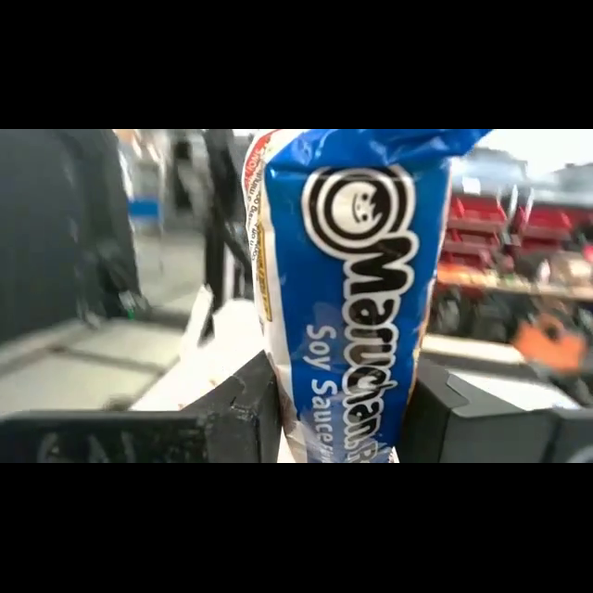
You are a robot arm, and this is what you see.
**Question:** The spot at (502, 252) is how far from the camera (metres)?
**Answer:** 3.4

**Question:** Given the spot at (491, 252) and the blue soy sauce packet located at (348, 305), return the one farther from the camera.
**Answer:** spot at (491, 252)

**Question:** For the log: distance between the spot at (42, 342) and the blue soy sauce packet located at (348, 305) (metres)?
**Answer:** 3.0

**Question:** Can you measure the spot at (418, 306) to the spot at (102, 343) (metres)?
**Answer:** 2.8

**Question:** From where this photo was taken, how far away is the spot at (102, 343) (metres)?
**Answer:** 2.3

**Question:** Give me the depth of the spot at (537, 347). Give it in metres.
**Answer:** 2.4

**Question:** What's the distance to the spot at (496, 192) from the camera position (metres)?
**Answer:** 3.8

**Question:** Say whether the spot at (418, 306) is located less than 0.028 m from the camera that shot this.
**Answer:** No

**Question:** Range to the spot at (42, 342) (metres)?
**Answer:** 2.3

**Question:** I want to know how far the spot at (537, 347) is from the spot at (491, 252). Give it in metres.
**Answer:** 1.4

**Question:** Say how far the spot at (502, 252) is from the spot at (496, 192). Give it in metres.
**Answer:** 0.9

